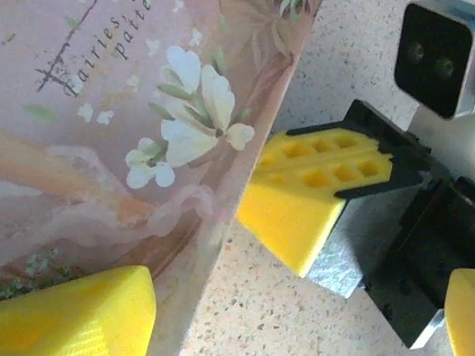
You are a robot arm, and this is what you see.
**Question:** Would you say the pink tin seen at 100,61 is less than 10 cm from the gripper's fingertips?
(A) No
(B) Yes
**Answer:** (B) Yes

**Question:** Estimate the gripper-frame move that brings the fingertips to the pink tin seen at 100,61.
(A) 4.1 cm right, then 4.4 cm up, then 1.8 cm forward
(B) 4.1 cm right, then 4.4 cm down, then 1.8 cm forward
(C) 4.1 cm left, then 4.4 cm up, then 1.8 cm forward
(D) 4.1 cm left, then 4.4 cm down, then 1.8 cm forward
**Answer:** (C) 4.1 cm left, then 4.4 cm up, then 1.8 cm forward

